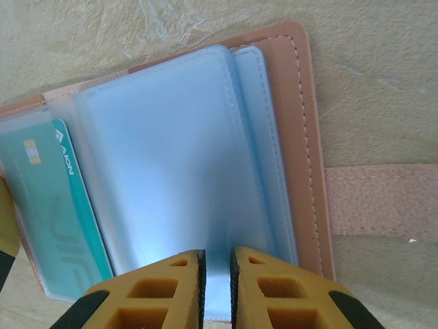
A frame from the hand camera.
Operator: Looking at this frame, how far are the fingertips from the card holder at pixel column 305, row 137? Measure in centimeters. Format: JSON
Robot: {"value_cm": 5.1}
